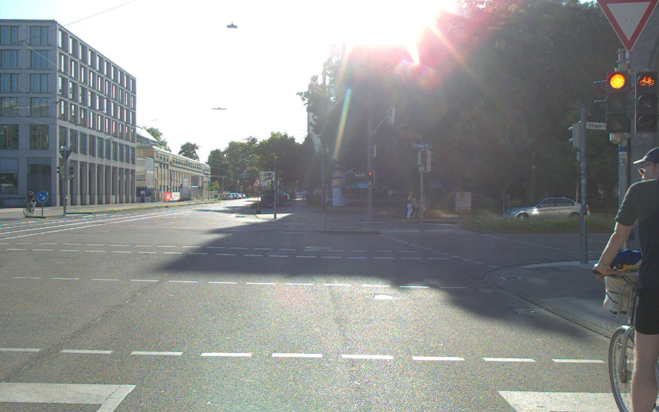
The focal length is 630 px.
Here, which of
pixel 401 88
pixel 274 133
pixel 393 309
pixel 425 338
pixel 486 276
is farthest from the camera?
pixel 274 133

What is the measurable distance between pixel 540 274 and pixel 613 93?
511 cm

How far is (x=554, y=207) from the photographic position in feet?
108

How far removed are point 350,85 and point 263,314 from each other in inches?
1923

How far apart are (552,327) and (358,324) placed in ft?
8.01

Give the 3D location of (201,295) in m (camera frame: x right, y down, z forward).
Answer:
(-2.02, 1.34, 9.85)

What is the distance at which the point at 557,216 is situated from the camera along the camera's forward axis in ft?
88.6

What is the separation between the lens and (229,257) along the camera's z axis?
611 inches

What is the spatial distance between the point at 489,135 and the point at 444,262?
94.7ft

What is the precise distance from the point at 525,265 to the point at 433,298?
5350mm

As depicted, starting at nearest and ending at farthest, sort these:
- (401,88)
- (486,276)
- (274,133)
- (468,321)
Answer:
(468,321) → (486,276) → (401,88) → (274,133)

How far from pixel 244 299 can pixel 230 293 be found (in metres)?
0.70

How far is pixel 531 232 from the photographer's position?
79.8 feet

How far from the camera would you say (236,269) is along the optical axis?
43.3ft

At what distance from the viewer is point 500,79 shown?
42.7m

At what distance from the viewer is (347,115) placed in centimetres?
5029

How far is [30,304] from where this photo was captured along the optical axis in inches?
339

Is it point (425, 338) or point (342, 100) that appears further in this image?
point (342, 100)

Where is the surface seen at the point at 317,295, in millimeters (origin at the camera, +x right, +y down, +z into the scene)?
(-193, 1377, 10129)

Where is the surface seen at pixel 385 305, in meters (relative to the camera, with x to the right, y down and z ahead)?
(0.83, 1.41, 9.34)

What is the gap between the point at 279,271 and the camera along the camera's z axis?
13.0 meters

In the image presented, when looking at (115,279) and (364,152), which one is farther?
(364,152)

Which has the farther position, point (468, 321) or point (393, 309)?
point (393, 309)
